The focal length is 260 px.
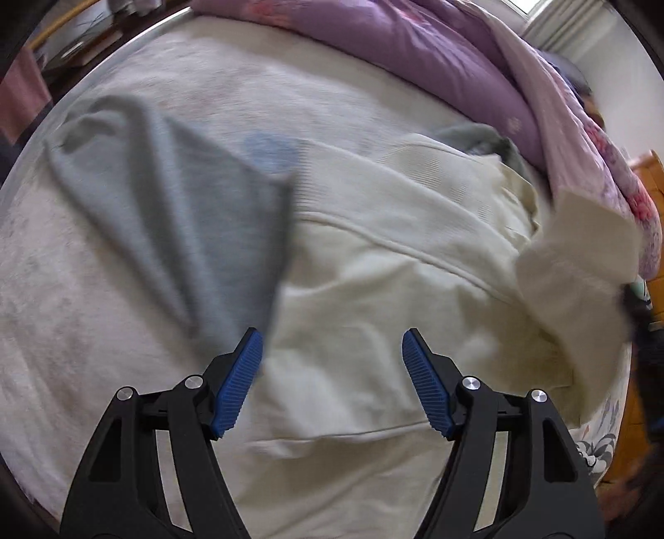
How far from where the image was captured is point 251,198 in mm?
192

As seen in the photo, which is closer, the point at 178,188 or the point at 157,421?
the point at 157,421

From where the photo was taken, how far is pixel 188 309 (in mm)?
161

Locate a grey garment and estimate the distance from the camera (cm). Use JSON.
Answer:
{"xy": [186, 207], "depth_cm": 17.6}

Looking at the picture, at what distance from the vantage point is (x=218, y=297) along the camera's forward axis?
6.59 inches

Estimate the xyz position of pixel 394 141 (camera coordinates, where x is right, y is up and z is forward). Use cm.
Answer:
(7.4, 15.0, 27.0)

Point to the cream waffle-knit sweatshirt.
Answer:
[394, 265]

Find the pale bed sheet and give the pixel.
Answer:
(83,331)

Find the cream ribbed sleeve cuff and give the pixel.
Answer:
[581,248]

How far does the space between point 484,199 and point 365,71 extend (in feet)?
0.871

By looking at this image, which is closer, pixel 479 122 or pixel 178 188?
pixel 178 188

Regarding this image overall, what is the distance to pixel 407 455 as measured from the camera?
184 mm

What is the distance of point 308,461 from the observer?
0.537ft

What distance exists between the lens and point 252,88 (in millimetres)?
241

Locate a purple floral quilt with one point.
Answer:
(415, 45)

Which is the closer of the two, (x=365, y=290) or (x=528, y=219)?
(x=365, y=290)

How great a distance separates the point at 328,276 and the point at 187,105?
24.5 centimetres

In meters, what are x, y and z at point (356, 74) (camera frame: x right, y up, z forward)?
(0.037, 0.287, 0.298)

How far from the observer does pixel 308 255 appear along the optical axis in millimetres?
184

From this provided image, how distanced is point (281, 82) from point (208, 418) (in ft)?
1.121

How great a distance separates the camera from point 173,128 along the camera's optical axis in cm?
18.9

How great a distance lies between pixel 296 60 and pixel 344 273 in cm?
32.6
